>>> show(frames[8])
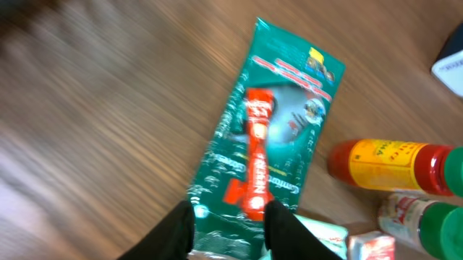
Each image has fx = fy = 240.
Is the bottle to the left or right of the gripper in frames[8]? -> right
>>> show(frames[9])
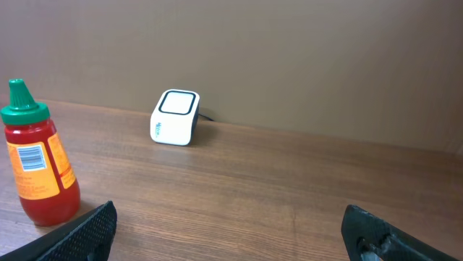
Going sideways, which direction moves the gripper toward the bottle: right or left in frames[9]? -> left
